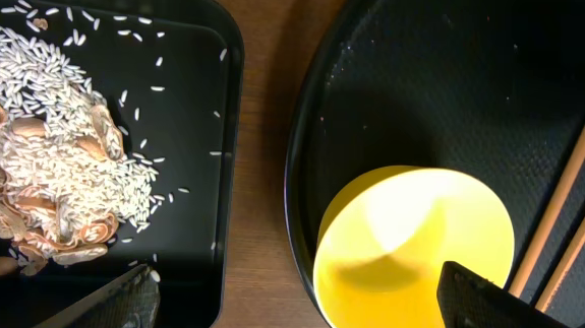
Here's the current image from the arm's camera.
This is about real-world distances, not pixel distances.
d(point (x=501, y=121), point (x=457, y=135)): 32 mm
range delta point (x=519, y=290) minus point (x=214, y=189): 47 mm
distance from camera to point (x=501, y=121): 218 mm
